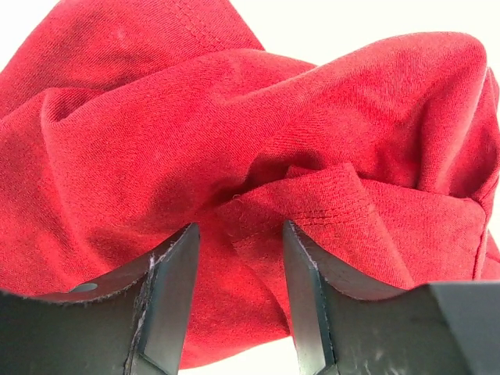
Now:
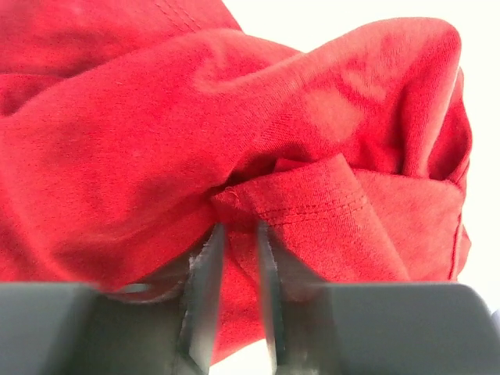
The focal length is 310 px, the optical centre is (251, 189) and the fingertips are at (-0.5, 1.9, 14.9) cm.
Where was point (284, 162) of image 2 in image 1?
[295, 170]
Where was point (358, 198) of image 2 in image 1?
[365, 206]
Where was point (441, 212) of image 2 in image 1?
[457, 229]
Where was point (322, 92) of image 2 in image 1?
[335, 106]
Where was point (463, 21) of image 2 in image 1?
out of view
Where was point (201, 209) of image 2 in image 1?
[218, 209]
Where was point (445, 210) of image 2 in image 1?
[462, 228]
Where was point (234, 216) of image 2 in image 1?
[240, 218]
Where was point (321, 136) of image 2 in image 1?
[334, 147]
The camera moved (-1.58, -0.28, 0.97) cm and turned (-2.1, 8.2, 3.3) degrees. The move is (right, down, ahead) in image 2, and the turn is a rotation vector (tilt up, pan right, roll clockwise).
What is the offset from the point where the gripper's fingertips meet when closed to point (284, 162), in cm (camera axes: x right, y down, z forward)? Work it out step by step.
Match in image 1: (295, 170)
Lens distortion: small
With the camera's turn undone = (295, 170) rotated by (2.1, -8.2, -3.3) degrees = (249, 158)
Parallax in x = 249 - 284 = -35 px
Pixels from centre = 249 - 251 = -2 px
Depth = (focal length * move right - pixels from centre * move ahead) / parallax = (310 * (-1.58) - (-2) * 0.97) / (-35) = (-489.8 - (-1.94)) / (-35) = -487.86 / (-35) = 13.9 cm
Right of the camera = (x - centre x) * depth / focal length = (284 - 251) * 13.9 / 310 = 1.5 cm
Down from the camera = (y - centre y) * depth / focal length = (162 - 189) * 13.9 / 310 = -1.2 cm
Offset = (right, down, depth) - fingertips = (1.5, -1.2, 13.9) - (-0.5, 1.9, 14.9) = (2.0, -3.1, -1.0) cm
Is that point where the fingertips would close? no
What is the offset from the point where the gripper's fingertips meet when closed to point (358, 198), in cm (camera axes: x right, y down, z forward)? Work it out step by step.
Match in image 1: (365, 206)
Lens distortion: small
With the camera's turn undone = (365, 206) rotated by (2.1, -8.2, -3.3) degrees = (317, 189)
Parallax in x = 317 - 358 = -41 px
Pixels from centre = 317 - 251 = 66 px
Depth = (focal length * move right - pixels from centre * move ahead) / parallax = (310 * (-1.58) - 66 * 0.97) / (-41) = (-489.8 - 64.02) / (-41) = -553.82 / (-41) = 13.5 cm
Right of the camera = (x - centre x) * depth / focal length = (358 - 251) * 13.5 / 310 = 4.7 cm
Down from the camera = (y - centre y) * depth / focal length = (198 - 189) * 13.5 / 310 = 0.4 cm
Offset = (right, down, depth) - fingertips = (4.7, 0.4, 13.5) - (-0.5, 1.9, 14.9) = (5.2, -1.5, -1.4) cm
Is that point where the fingertips would close? no
